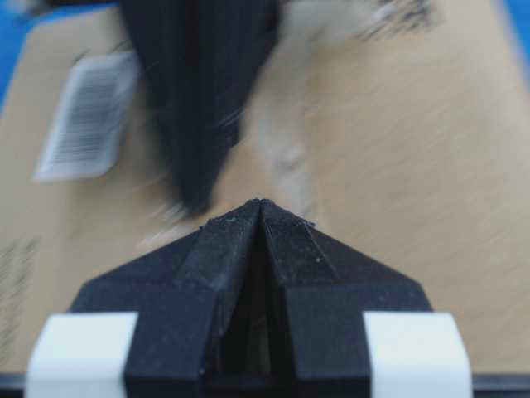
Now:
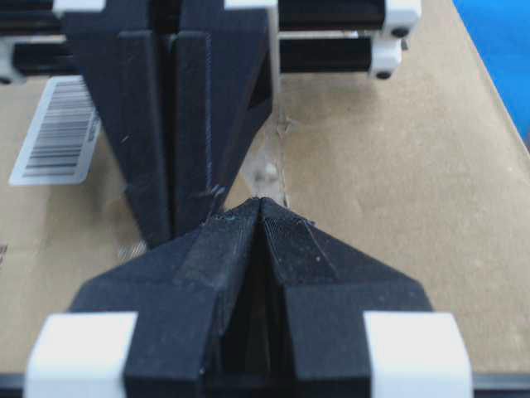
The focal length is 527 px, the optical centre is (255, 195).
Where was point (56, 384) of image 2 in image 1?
on the gripper
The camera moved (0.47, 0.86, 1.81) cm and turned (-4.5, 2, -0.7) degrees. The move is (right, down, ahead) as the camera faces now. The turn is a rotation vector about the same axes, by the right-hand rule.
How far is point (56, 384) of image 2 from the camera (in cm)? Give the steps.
In image 1: it moves with the camera, so can't triangulate
Depth ≈ 6.2 cm
